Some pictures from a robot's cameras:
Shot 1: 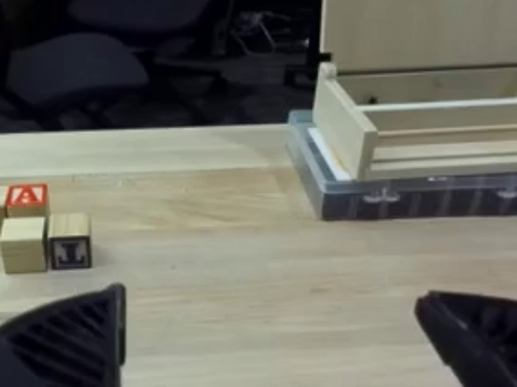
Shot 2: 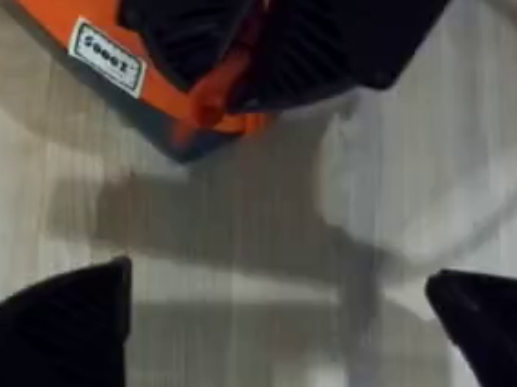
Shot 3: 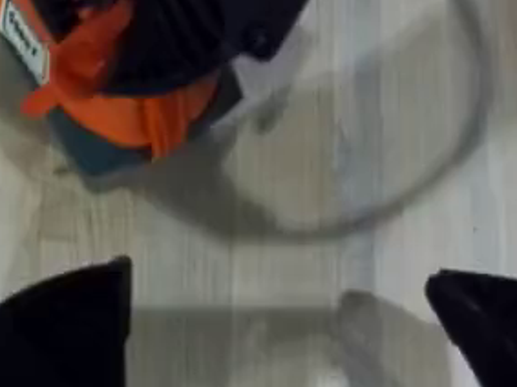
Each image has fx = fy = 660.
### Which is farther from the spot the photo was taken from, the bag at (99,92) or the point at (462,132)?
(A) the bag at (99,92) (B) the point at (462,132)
B

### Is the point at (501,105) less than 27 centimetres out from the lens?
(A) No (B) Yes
A

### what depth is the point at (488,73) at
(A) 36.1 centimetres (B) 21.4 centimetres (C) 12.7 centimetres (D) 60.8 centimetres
A

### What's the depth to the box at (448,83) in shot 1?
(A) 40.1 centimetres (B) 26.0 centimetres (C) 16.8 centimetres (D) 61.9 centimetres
D

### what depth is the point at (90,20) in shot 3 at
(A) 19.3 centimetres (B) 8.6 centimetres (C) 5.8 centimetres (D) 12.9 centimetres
A

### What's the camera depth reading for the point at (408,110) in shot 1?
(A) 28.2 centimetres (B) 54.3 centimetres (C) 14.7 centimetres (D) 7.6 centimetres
B

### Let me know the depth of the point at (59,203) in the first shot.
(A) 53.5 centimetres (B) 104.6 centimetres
A

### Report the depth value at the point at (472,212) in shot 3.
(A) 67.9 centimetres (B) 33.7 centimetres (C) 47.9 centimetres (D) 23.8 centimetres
B

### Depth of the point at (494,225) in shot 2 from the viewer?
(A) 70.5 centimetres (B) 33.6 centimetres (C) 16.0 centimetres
B

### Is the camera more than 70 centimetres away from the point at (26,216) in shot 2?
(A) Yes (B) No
B

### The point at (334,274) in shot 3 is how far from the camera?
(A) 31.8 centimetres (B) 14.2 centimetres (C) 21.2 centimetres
A

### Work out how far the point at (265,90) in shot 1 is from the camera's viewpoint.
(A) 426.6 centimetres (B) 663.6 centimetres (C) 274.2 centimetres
C

